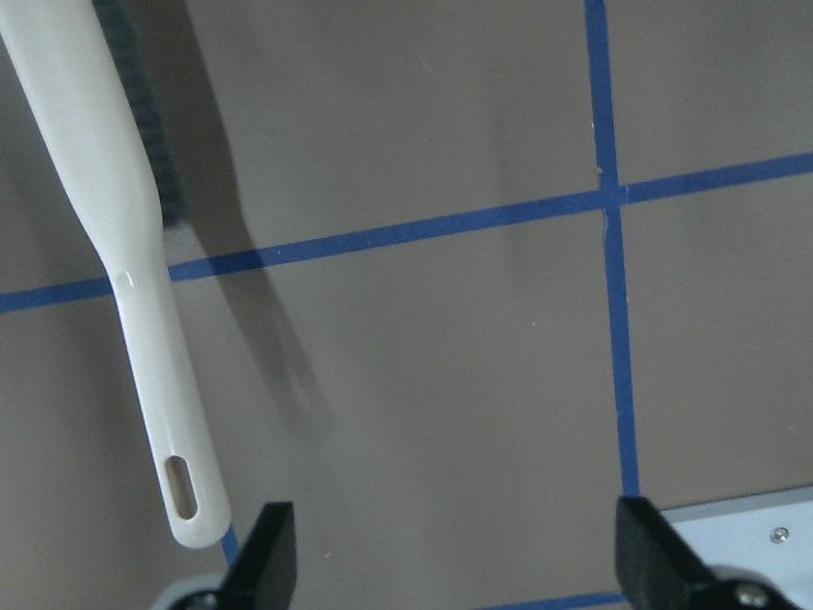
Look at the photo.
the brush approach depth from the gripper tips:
8.5 cm
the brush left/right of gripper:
left
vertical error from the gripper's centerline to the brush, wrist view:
up: 15.6 cm
